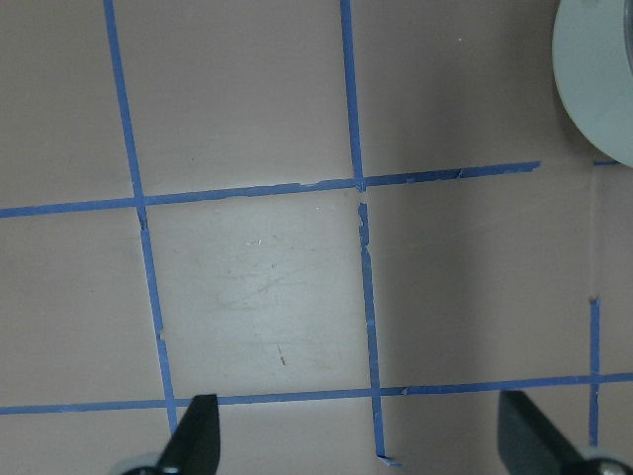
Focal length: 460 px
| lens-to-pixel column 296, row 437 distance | 0.538 m. |
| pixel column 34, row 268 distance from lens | 0.519 m. |
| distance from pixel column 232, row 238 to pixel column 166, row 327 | 0.131 m. |
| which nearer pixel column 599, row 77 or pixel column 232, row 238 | Pixel column 599, row 77. |
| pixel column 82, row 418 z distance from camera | 0.550 m. |
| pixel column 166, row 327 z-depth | 0.522 m. |
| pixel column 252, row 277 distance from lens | 0.505 m. |
